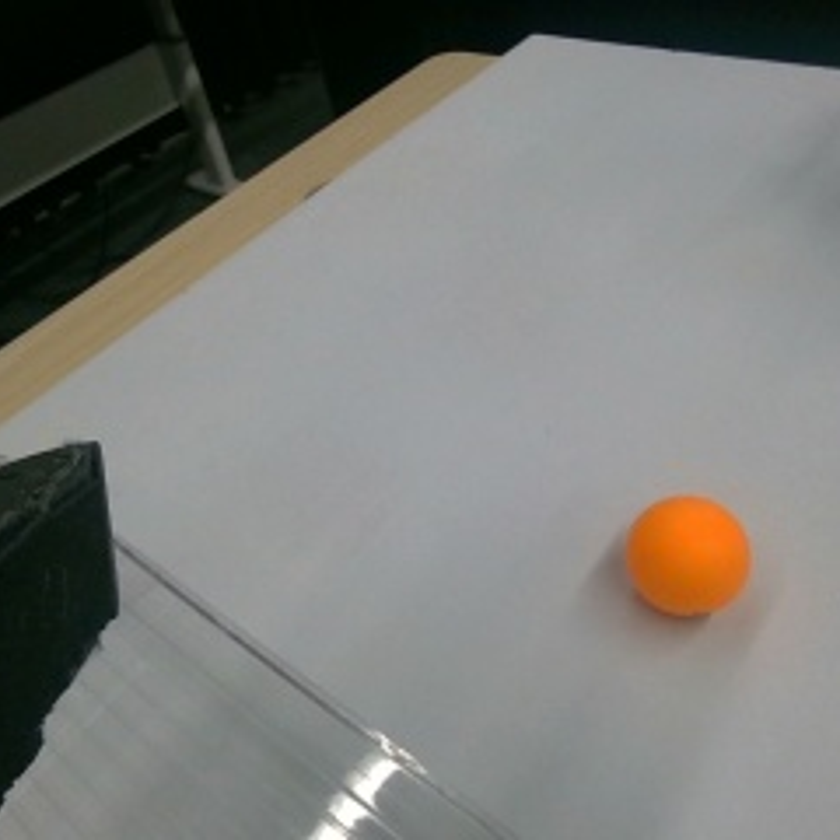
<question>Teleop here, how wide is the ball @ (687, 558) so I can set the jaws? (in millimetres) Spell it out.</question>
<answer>Forty millimetres</answer>
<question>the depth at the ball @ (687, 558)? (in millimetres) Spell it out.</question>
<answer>Two hundred forty-three millimetres</answer>
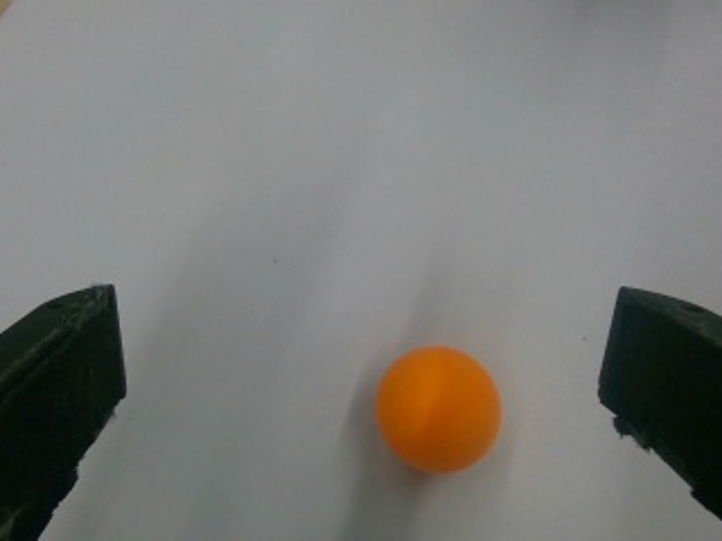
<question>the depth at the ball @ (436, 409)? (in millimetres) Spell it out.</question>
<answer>One hundred forty-eight millimetres</answer>
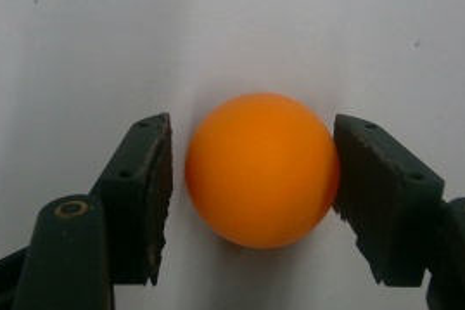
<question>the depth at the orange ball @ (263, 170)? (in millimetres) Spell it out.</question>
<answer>Seventy-five millimetres</answer>
